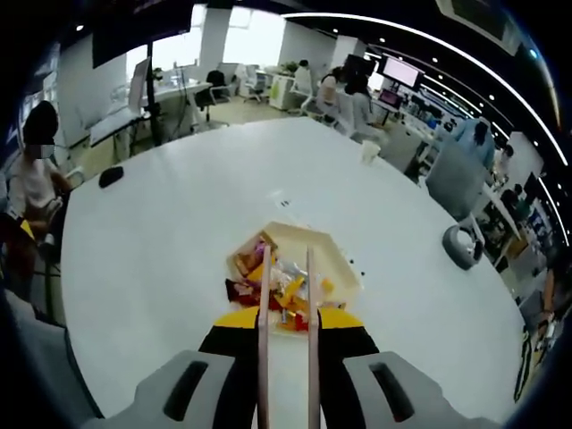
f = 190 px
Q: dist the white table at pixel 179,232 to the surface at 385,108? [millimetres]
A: 2575mm
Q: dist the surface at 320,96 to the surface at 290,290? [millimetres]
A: 2417mm
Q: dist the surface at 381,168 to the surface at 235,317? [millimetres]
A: 771mm
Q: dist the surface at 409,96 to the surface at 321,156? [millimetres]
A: 6776mm
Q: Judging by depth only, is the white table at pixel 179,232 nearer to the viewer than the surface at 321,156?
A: Yes
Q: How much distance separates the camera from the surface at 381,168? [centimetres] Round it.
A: 69cm
